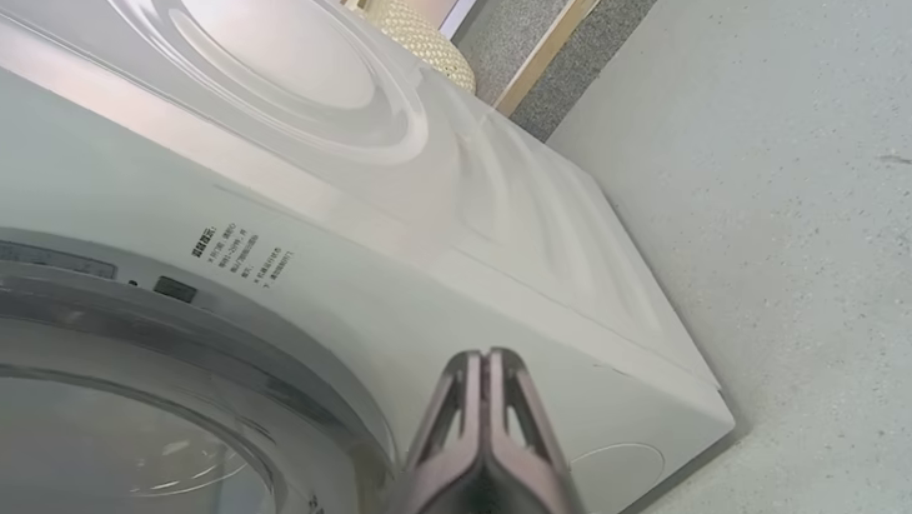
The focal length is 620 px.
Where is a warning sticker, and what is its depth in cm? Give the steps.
Position in the image: (230, 248)
Edge pixels: (201, 232), (283, 272)
Size in pixels = √((283 − 201)² + (272 − 232)²) = 91 px
True size ≈ 4.3 cm
Depth = focal length × true size ÷ size in pixels = 620 × 4.3 ÷ 91 = 29.3 cm
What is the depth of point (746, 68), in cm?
65.8
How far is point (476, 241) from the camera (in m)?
0.417
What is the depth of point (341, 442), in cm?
36.5
